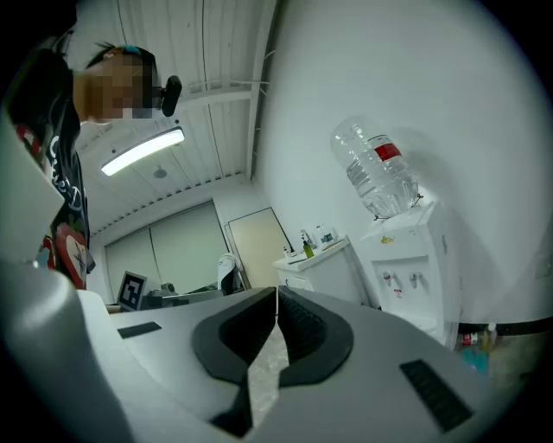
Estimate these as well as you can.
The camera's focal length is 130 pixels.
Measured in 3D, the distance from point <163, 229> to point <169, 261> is 2.2 ft.
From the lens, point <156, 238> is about 6.7 ft away.
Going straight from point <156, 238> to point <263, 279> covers 7.4 ft.
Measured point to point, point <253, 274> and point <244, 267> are 0.6 ft apart.
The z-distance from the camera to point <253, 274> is 6.0 ft.
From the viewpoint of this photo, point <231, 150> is 6.7 ft away.
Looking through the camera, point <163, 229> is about 6.9 ft away.
